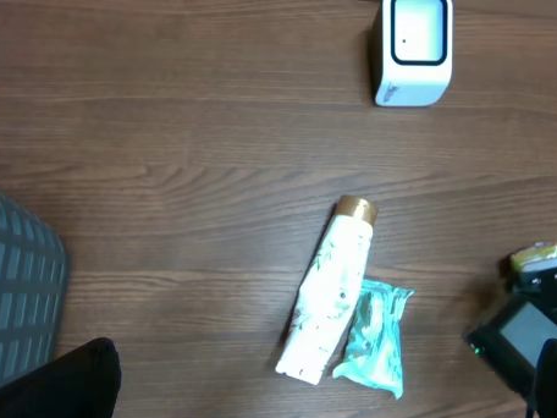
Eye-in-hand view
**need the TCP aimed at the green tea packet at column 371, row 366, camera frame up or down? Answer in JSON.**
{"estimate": "down"}

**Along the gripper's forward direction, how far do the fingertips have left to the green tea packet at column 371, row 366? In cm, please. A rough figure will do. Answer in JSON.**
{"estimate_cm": 24}

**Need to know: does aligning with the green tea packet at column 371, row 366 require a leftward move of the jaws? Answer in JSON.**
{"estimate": false}

